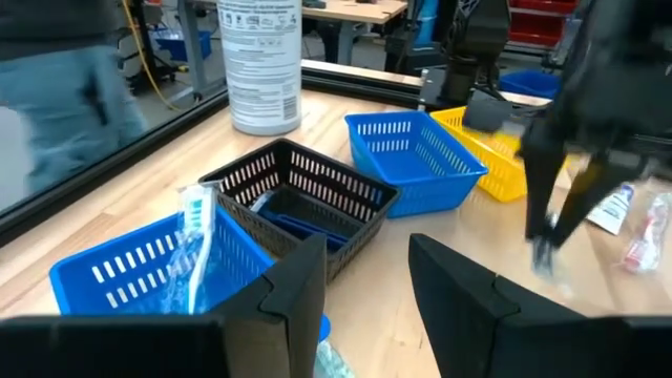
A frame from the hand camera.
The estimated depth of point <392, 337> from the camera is 25.3 centimeters.
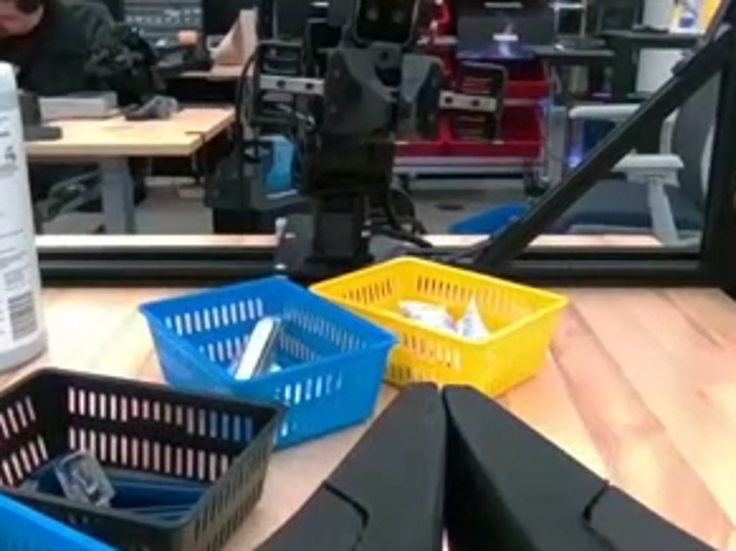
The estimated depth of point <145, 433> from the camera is 44.5 centimeters.
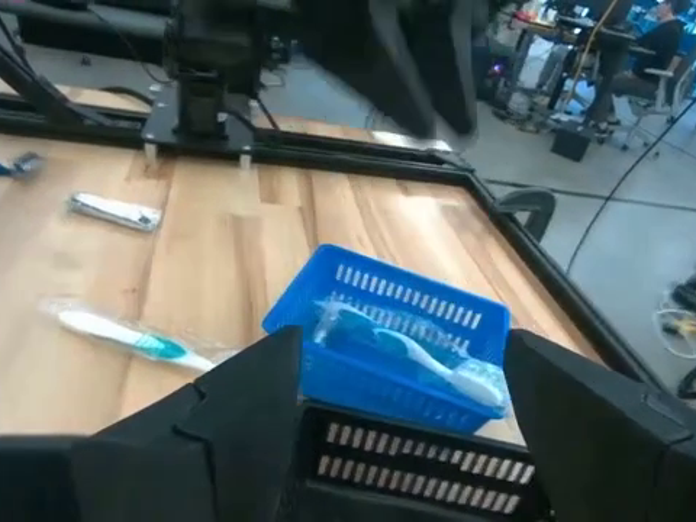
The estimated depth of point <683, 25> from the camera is 377.4 centimeters.
